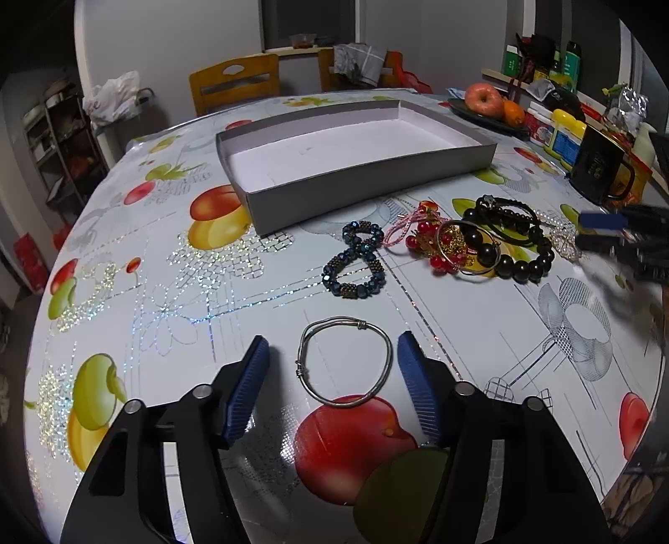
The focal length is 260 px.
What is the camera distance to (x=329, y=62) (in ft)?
2.906

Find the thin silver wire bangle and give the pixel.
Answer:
[343,363]

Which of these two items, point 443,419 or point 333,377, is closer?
point 443,419

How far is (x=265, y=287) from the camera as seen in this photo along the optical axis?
153 mm

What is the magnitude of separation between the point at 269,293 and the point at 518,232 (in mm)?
210

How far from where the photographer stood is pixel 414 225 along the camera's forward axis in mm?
186

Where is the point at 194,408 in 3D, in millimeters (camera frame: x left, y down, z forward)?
(42, 39, 61)

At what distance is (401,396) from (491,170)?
297 mm

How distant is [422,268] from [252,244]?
0.388ft

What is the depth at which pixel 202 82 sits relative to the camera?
0.793m

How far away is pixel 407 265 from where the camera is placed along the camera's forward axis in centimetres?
16.2

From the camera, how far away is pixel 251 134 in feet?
0.921

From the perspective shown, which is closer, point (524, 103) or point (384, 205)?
point (384, 205)

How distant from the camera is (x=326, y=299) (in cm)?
14.6

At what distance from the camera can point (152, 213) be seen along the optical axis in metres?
0.217

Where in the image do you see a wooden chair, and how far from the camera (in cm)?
[234, 85], 90.0 cm

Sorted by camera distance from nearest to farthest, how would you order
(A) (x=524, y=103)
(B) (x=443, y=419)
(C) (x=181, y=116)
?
(B) (x=443, y=419), (A) (x=524, y=103), (C) (x=181, y=116)

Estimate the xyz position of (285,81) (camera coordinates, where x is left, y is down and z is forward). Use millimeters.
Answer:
(252, -989, 1017)
